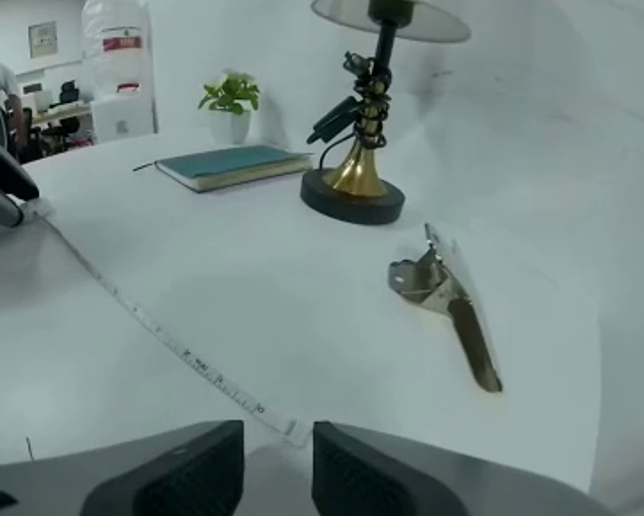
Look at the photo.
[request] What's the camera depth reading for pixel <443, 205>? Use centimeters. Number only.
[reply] 36.7
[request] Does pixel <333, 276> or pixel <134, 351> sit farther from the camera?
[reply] pixel <333, 276>
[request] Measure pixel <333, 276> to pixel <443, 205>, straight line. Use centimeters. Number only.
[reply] 24.1
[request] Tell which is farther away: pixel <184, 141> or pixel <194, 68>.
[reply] pixel <194, 68>
